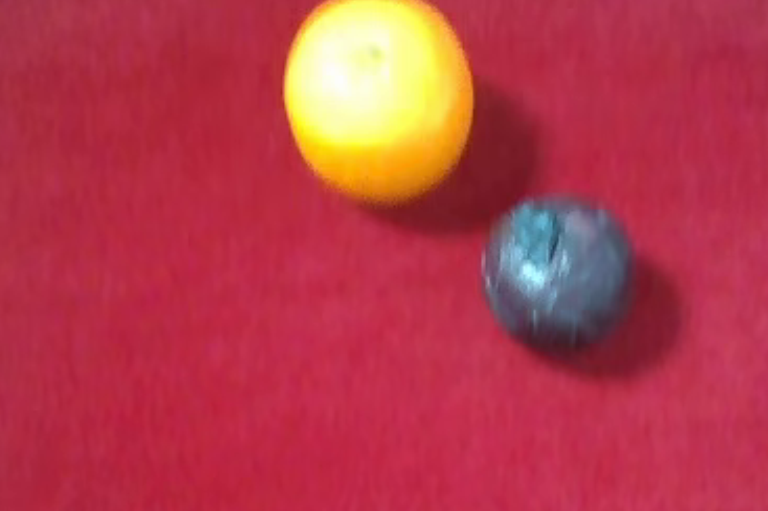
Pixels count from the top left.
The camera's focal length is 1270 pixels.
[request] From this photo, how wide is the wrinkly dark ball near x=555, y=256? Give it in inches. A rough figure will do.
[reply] 2 in
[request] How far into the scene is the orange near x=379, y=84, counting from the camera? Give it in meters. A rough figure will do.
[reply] 0.47 m
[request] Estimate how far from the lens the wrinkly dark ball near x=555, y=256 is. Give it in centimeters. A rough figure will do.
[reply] 46 cm
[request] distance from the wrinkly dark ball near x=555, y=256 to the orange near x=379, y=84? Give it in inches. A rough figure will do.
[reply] 4 in
